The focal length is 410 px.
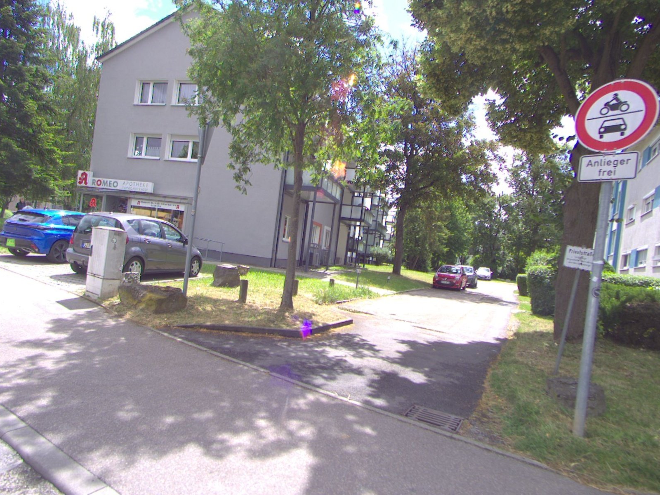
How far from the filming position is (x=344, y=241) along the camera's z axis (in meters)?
35.0

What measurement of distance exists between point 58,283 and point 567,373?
9.69 m

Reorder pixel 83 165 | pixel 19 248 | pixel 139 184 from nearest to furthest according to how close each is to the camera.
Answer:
pixel 19 248, pixel 139 184, pixel 83 165

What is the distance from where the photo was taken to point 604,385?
18.1 ft

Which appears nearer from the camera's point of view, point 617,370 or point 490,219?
point 617,370

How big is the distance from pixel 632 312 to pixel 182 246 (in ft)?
35.6

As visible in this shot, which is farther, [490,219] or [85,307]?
[490,219]

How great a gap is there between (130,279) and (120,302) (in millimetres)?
1567

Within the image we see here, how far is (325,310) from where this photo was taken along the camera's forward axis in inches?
368

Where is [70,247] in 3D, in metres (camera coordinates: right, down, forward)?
(-6.24, 0.01, 9.44)

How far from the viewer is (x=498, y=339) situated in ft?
30.4

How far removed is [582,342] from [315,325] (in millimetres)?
5048

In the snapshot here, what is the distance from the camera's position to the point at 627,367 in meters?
6.99

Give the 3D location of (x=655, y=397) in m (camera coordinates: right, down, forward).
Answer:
(4.25, 1.89, 5.54)

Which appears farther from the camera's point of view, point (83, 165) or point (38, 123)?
point (83, 165)

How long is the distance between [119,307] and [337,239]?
25333mm

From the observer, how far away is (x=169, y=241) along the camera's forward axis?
10.7 metres

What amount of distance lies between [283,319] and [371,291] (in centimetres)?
808

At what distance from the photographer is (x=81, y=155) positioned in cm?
2699

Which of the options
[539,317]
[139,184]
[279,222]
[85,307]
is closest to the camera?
[85,307]

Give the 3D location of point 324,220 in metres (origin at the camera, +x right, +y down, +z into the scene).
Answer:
(-0.42, -1.71, 27.35)

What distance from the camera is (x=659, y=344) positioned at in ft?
29.4

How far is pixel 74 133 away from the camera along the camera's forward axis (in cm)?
2976
